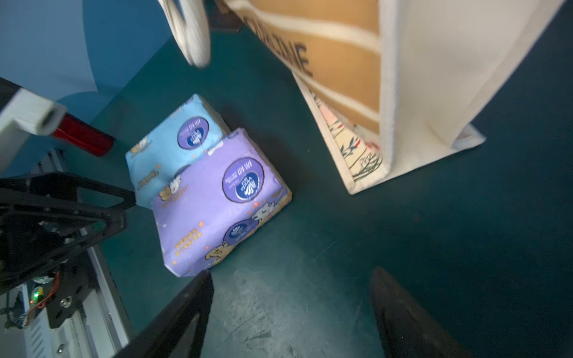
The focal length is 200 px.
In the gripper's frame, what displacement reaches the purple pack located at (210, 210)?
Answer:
Left by 3.0 in, then down by 1.4 in, then forward by 4.1 in
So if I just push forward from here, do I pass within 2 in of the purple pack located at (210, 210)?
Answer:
No
